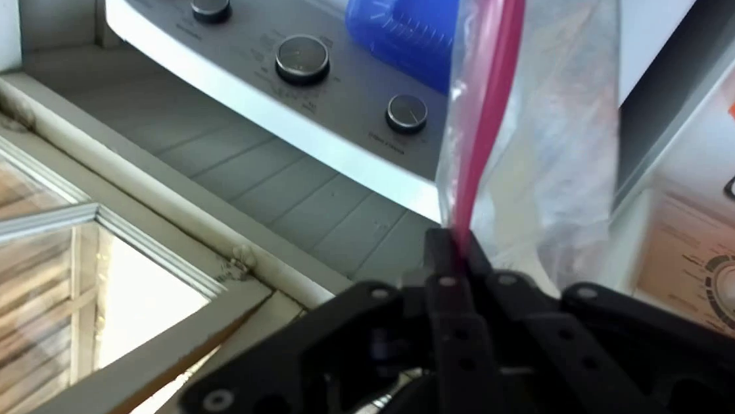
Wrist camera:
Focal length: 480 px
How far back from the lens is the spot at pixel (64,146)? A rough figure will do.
773 mm.
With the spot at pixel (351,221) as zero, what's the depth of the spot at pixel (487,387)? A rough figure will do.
-826 mm.
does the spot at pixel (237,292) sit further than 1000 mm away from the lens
No.
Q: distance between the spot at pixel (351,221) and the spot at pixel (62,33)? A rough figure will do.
650 mm.
